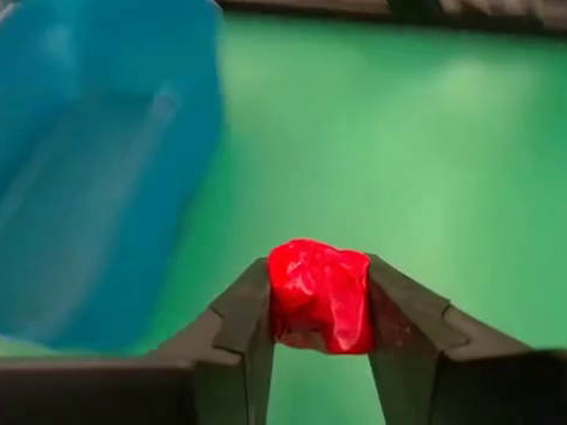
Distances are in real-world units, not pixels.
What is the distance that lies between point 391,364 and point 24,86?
0.251 m

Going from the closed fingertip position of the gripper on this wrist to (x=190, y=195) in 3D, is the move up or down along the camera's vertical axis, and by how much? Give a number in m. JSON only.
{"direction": "up", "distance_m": 0.028}

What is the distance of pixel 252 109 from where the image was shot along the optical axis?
0.832 feet

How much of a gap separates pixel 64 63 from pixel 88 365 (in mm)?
272

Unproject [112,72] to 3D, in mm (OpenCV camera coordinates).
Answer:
(-118, -97, 260)

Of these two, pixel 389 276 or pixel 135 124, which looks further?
pixel 135 124

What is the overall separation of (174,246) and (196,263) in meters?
0.016

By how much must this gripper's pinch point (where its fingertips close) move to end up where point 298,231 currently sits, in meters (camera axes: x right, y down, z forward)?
(0.002, -0.008, 0.096)

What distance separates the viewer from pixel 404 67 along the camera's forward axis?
0.863 ft

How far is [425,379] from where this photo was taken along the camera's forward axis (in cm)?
6.5

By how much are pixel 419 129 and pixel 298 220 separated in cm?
9.6

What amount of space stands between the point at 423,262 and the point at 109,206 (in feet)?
0.575

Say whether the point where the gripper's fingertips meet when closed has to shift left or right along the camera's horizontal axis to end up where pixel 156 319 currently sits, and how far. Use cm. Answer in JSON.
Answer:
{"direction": "left", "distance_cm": 6.8}

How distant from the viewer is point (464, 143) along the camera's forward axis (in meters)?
0.228

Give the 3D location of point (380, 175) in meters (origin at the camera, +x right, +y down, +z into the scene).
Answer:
(0.055, -0.021, 0.220)

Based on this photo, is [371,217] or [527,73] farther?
[527,73]

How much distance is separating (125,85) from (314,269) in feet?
0.763

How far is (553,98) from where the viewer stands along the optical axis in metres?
0.240

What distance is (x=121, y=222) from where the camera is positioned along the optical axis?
144 mm

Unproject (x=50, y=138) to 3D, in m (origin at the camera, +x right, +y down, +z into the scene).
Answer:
(-0.153, -0.048, 0.244)

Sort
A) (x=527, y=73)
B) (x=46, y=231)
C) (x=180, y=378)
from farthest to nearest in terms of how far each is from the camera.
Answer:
1. (x=527, y=73)
2. (x=46, y=231)
3. (x=180, y=378)

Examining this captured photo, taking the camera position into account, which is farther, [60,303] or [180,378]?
[60,303]

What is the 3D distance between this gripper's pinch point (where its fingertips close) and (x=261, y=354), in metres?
0.035

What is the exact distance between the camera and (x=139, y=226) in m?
0.160

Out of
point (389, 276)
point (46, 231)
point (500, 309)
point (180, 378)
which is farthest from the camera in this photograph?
point (46, 231)

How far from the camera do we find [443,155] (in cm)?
22.5

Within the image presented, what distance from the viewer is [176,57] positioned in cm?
23.9
